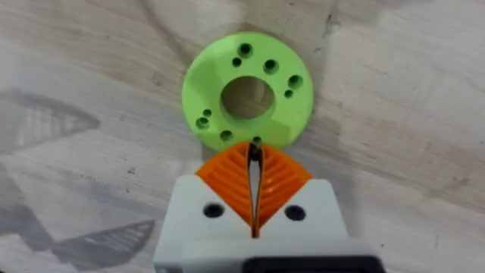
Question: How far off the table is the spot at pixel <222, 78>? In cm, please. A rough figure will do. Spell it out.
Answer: two centimetres

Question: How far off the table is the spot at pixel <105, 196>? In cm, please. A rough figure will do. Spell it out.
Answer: zero centimetres

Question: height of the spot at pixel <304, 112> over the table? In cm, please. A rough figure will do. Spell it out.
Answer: two centimetres

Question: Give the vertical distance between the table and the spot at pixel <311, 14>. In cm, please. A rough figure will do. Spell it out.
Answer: zero centimetres

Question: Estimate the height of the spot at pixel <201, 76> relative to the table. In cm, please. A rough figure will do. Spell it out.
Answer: two centimetres

